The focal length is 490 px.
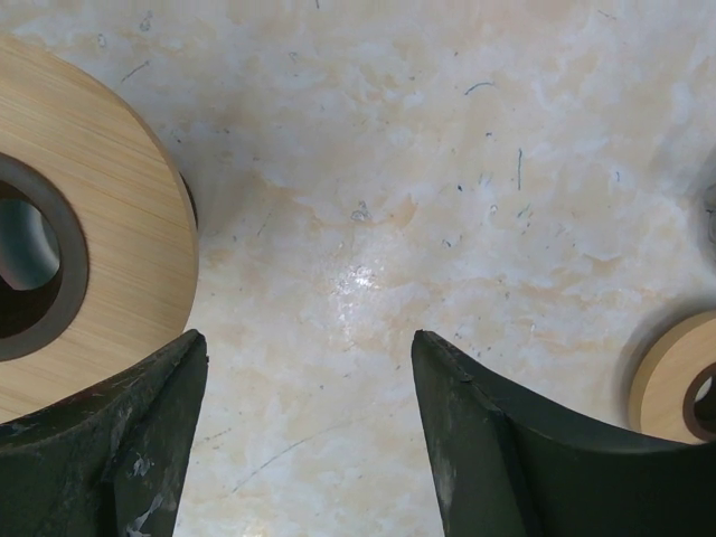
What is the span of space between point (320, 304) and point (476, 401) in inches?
8.23

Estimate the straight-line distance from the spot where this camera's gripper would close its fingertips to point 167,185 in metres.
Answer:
0.062

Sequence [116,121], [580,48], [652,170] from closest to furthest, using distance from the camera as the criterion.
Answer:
[116,121] → [580,48] → [652,170]

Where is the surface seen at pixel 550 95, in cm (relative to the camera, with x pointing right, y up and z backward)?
(11.5, 10.3, -29.7)

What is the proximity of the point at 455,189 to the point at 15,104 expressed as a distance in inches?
9.13

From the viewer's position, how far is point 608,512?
0.056 meters

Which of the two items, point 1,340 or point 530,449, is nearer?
point 530,449

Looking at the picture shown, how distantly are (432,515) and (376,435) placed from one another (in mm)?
78

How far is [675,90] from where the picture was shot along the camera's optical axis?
0.311 m

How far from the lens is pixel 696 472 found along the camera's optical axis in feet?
0.148

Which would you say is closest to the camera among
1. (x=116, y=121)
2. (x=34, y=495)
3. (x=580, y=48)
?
(x=34, y=495)

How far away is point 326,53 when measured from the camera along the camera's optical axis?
268mm

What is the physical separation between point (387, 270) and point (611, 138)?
0.161 m

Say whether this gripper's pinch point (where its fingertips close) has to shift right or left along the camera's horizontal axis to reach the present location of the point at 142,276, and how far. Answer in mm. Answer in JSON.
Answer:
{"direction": "left", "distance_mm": 48}

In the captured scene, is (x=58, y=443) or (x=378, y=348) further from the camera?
(x=378, y=348)

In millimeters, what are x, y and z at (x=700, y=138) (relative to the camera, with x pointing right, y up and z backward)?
(217, 83, -321)

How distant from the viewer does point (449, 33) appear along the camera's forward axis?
278 millimetres

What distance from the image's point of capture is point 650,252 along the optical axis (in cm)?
33.1

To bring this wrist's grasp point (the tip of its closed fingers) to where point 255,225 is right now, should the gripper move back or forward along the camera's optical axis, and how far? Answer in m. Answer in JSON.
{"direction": "forward", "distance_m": 0.132}

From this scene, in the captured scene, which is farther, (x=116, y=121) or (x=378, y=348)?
(x=378, y=348)

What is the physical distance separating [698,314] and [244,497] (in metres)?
0.323

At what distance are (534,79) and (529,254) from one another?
105mm

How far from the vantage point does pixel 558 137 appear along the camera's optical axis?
303 millimetres

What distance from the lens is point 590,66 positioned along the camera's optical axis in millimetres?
298

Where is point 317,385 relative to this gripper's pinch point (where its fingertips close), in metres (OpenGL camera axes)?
(-0.012, -0.053, -0.160)

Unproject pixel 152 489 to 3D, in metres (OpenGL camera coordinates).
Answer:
(-0.042, -0.046, -0.096)

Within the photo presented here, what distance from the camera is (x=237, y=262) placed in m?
0.283
